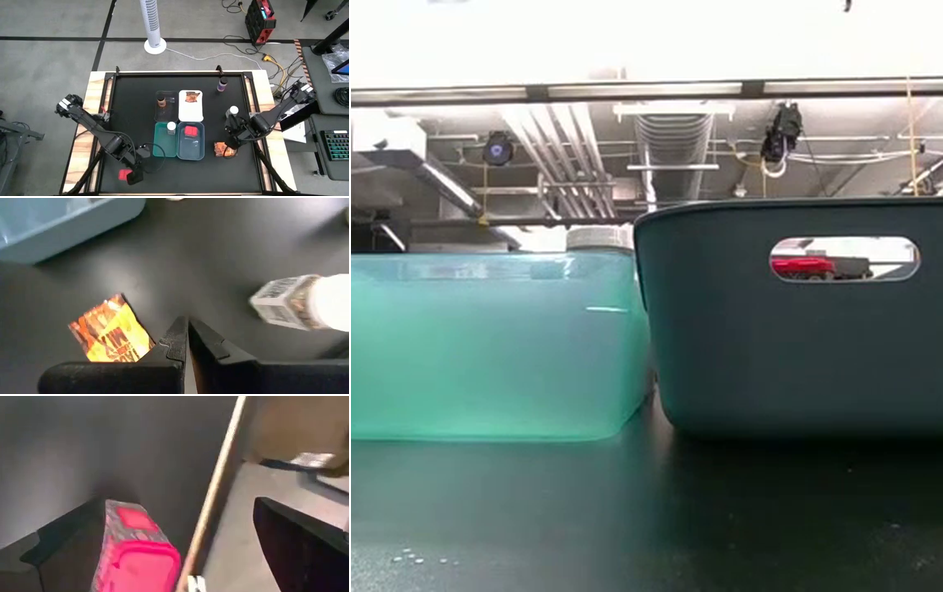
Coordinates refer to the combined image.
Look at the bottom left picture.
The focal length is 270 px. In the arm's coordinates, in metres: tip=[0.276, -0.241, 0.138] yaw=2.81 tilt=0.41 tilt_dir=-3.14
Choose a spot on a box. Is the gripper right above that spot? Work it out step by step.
Box: at (136, 558)
Where the gripper would land: (107, 450)
Offset right in the picture ≈ -0.002 m
Offset up in the picture ≈ -0.055 m
Picture right, in the arm's axes = (cos(yaw), sin(yaw)) = (cos(2.81), sin(2.81)) = (-0.946, 0.326)
Picture up, in the arm's axes = (-sin(yaw), cos(yaw)) = (-0.326, -0.946)
Move = offset right × picture right + offset up × picture up = -0.002 × (-0.946, 0.326) + (-0.055) × (-0.326, -0.946) = (0.020, 0.051) m
New position = tip + move = (0.276, -0.241) + (0.020, 0.051) = (0.296, -0.190) m
Length of the move = √(0.020² + 0.051²) = 0.055 m
Lined up (within 0.02 m)? 0.055 ≥ 0.02, so no
